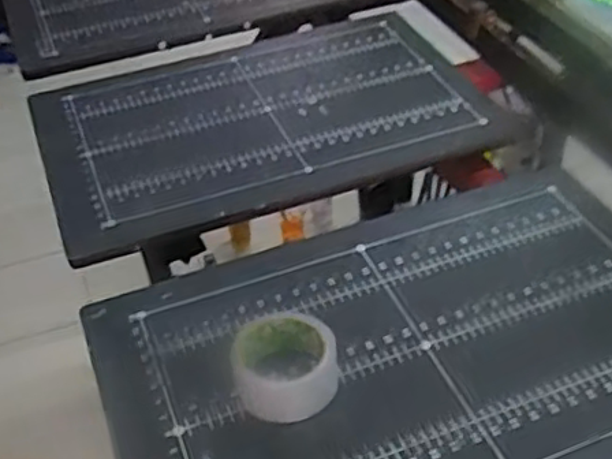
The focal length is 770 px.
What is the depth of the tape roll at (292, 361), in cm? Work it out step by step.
Endpoints: (285, 312), (285, 425)
Real size: about 10.7 cm
Size in the image = 425 - 312 = 113 px
Depth = focal length * real size / size in the image = 770 * 10.7 / 113 = 72.9 cm
